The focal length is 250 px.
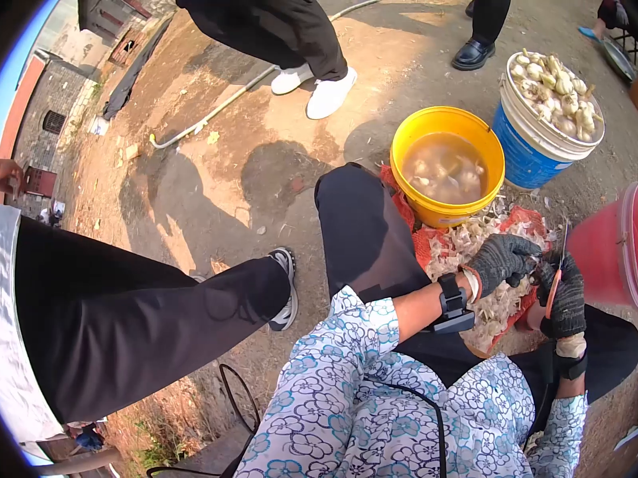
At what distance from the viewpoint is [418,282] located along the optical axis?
12.88 inches

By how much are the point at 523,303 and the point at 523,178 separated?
366 mm

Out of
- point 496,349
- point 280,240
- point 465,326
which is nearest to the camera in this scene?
point 465,326

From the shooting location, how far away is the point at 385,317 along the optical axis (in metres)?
0.282

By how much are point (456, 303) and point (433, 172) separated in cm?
40.9

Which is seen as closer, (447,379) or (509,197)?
(447,379)

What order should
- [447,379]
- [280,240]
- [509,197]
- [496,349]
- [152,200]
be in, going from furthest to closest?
[152,200] > [280,240] > [509,197] > [496,349] > [447,379]

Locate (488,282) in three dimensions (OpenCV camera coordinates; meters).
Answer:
(0.219, 0.056, 0.259)

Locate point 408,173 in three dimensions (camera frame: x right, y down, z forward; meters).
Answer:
(0.236, -0.176, 0.607)

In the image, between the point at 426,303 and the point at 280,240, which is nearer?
the point at 426,303

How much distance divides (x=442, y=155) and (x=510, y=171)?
0.785ft

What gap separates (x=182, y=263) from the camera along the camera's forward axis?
113.7cm

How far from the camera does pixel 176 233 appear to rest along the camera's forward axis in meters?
1.204

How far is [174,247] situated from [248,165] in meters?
0.642

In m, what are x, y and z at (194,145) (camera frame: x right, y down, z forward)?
(-0.754, -0.561, 1.266)

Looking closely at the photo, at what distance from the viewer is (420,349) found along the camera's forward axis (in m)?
0.307

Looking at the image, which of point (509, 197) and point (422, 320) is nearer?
point (422, 320)

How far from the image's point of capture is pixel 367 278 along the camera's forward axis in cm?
31.8

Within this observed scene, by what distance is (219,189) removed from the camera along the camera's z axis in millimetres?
1099

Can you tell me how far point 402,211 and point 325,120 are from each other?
50.9cm

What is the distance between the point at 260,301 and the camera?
1.923 feet

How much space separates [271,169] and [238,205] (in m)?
0.212

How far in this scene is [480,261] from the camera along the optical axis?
0.273m
